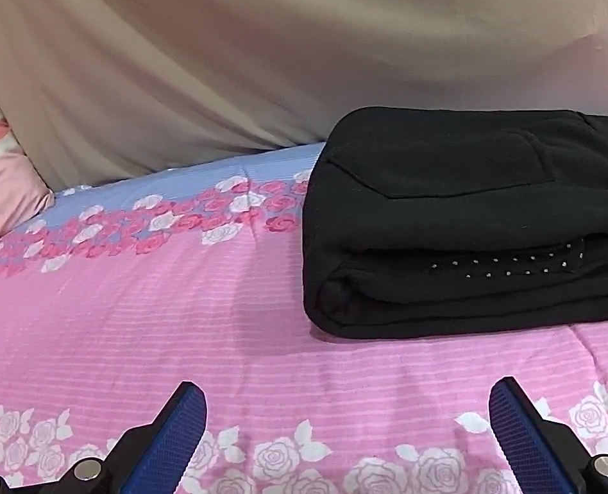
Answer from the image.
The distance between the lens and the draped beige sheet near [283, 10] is 35.8 centimeters.
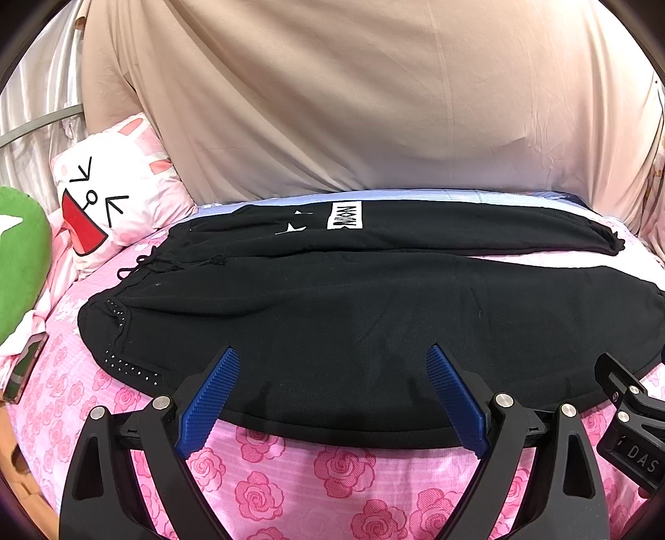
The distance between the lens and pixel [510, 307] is 19.8 centimeters.
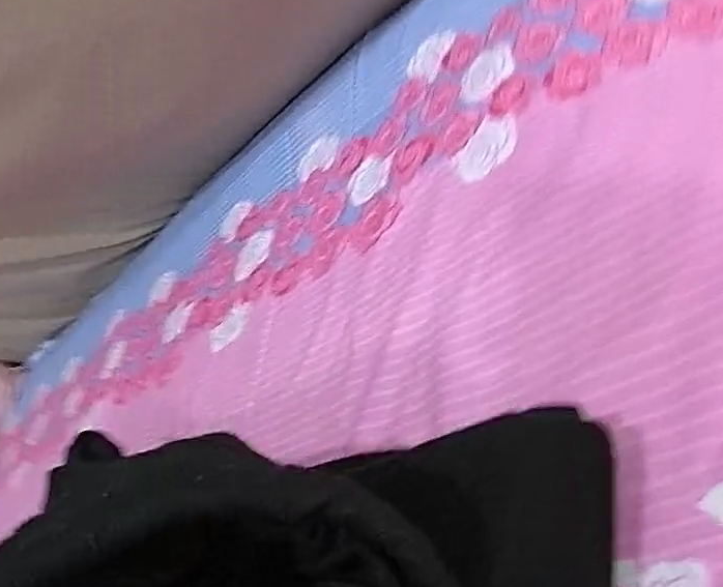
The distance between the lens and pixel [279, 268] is 37.8 centimeters.
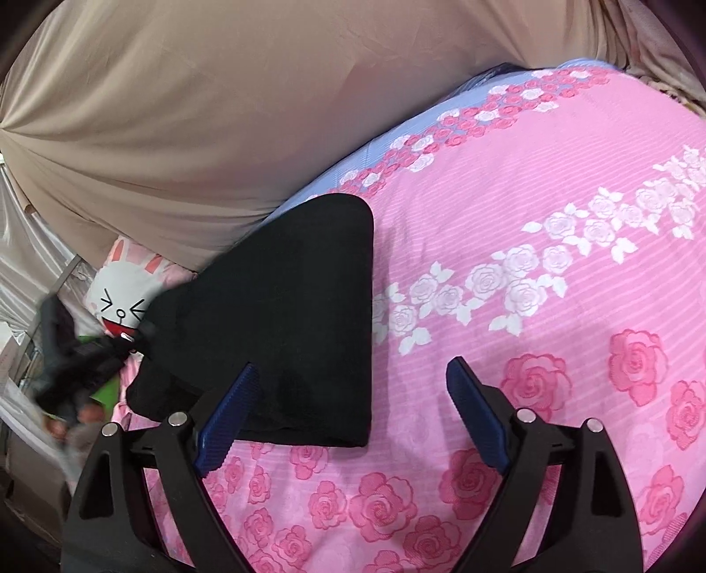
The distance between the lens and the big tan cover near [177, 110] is 32.1 centimeters.
